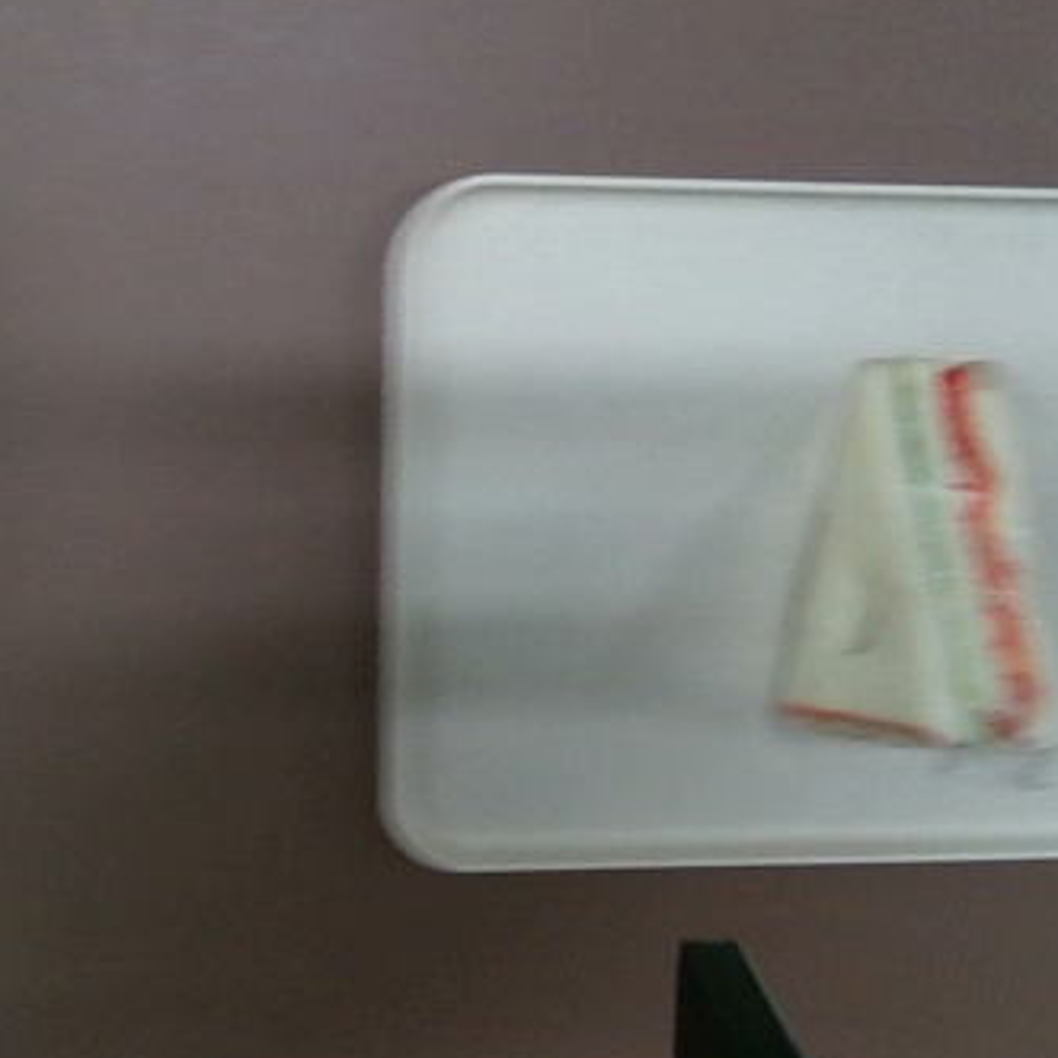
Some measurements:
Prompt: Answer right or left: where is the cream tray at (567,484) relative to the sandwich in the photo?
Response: left

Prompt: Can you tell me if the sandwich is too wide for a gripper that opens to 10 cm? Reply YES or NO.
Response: NO

